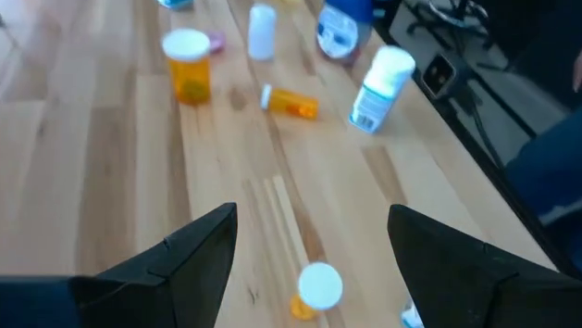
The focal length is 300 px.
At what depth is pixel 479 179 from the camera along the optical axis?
1.133ft

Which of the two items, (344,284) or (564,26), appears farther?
(564,26)

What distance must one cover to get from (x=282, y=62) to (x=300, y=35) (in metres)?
0.077

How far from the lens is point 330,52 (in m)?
0.411

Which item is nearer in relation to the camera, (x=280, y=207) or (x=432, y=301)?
(x=432, y=301)

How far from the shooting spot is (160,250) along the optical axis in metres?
0.069

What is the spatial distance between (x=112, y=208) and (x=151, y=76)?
0.175 m

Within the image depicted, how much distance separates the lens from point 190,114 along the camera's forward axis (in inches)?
13.01

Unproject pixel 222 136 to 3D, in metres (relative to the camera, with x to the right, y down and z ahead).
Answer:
(-0.073, -0.029, 0.319)

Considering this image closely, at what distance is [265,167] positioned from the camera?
0.305 meters

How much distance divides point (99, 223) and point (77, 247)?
23 mm

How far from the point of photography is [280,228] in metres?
0.271

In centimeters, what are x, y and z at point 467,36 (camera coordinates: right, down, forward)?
(138.9, -100.0, 233.9)

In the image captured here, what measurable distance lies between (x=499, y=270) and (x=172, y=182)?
10.53 inches

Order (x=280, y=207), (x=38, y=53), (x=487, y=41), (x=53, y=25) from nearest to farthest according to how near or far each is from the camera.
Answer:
(x=280, y=207) < (x=38, y=53) < (x=53, y=25) < (x=487, y=41)

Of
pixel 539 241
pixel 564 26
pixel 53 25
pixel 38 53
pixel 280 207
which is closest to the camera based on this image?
pixel 280 207

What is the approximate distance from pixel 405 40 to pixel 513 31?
2.450ft

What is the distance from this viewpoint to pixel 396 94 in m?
0.303

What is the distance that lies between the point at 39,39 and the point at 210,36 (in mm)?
205

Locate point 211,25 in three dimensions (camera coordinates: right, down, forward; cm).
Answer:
(-11.6, -20.2, 43.7)

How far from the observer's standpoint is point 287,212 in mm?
281

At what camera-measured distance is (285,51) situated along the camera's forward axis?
0.426m

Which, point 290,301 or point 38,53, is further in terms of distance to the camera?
point 38,53
